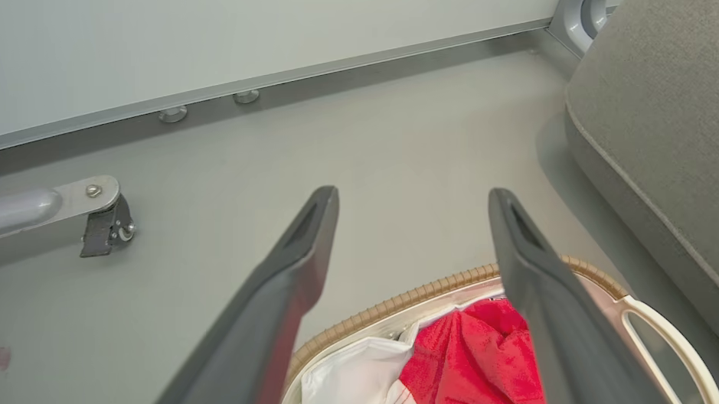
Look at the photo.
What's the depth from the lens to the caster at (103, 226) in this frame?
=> Its depth is about 43.5cm.
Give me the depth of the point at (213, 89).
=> Around 52.0cm.
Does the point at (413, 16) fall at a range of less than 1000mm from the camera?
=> Yes
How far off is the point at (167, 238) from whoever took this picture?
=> It's roughly 48.4cm from the lens.
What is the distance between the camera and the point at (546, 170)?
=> Its depth is about 53.4cm.
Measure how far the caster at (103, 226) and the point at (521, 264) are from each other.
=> That's roughly 47.5cm.
